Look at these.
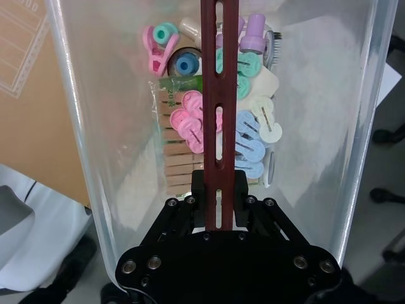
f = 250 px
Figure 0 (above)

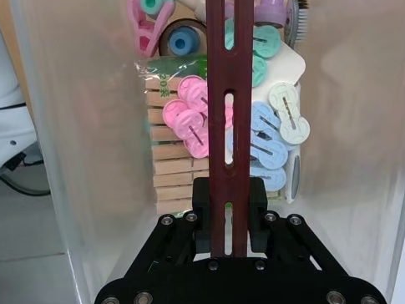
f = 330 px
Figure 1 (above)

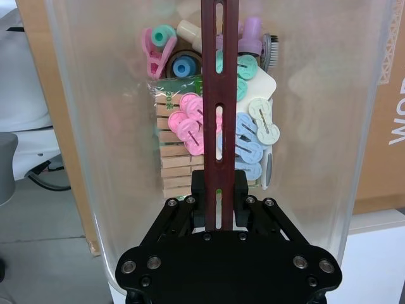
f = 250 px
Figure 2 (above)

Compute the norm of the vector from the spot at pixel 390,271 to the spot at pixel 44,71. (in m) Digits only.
0.620
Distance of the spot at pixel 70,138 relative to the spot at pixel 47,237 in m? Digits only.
0.816
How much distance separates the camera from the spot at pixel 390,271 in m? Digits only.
0.438
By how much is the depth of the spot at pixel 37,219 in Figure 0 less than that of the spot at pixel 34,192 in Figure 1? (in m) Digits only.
0.226
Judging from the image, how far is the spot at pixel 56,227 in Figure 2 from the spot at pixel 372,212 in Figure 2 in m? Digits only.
0.992
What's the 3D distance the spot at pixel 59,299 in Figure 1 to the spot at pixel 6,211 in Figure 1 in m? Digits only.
0.352
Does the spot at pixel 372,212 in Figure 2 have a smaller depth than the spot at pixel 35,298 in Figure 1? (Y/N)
Y
